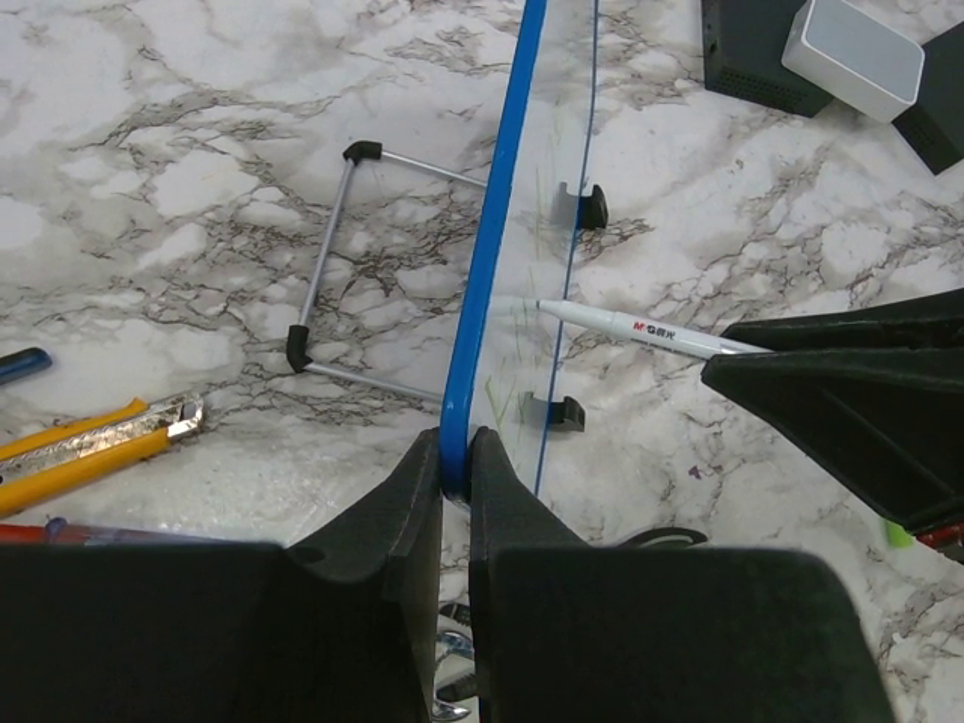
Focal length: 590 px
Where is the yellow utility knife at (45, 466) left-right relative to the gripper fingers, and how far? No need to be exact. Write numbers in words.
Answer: Left twenty-one centimetres.
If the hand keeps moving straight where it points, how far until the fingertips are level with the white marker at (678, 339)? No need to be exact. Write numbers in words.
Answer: Six centimetres.
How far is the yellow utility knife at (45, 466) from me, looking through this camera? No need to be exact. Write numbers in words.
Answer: Twenty-eight centimetres.
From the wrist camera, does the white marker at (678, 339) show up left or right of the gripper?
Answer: Right.
